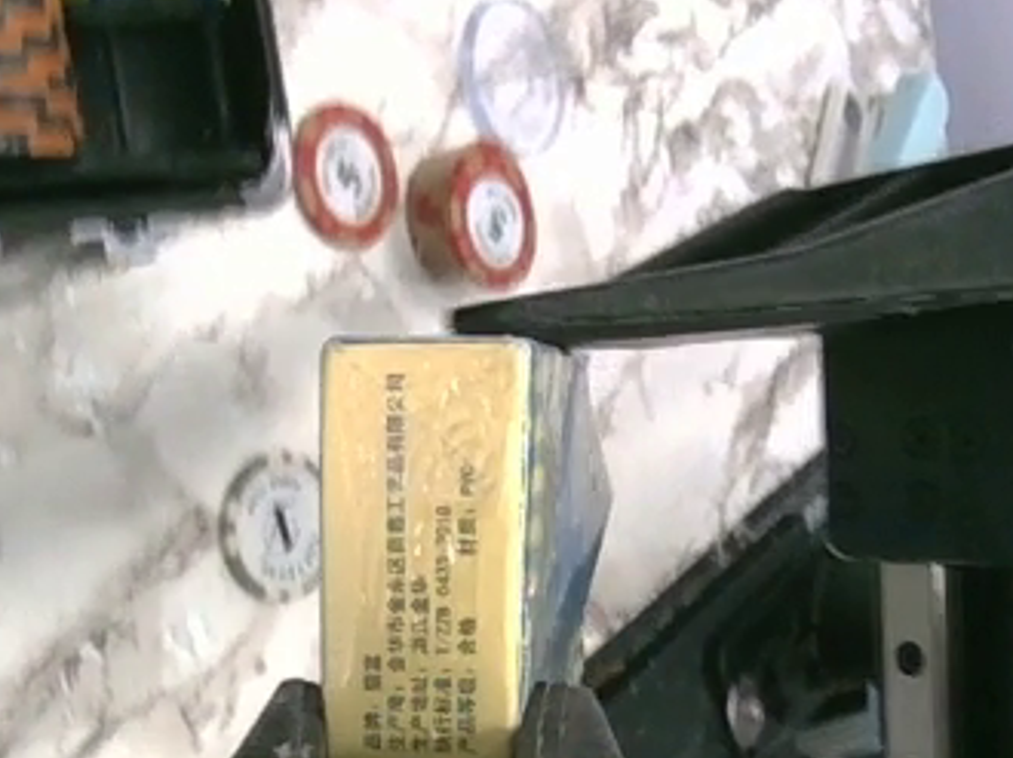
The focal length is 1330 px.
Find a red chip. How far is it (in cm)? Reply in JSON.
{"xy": [345, 158], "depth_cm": 37.1}
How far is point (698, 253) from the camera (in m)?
0.202
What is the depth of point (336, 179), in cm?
36.8
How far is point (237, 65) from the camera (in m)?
0.304
